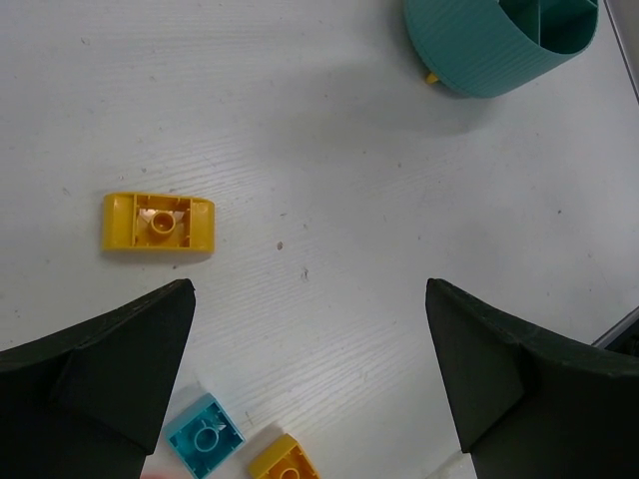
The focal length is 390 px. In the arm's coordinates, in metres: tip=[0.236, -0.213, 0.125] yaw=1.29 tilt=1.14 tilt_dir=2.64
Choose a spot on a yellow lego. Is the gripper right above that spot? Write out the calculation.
Yellow lego: pixel (143, 222)
Where the gripper would land: (235, 303)
Error right in the image ~ -0.059 m
Error up in the image ~ 0.044 m
Image right, in the arm's axes = (cos(yaw), sin(yaw)) = (cos(1.29), sin(1.29)) = (0.277, 0.961)
Image up, in the arm's axes = (-sin(yaw), cos(yaw)) = (-0.961, 0.277)
Move = error right * image right + error up * image up = -0.059 * (0.277, 0.961) + 0.044 * (-0.961, 0.277) = (-0.059, -0.045) m
Target = tip + move = (0.236, -0.213) + (-0.059, -0.045) = (0.177, -0.258) m
Length of the move = sqrt((-0.059)**2 + (-0.045)**2) = 0.074 m
Lined up (within 0.02 m)? 0.074 >= 0.02, so no
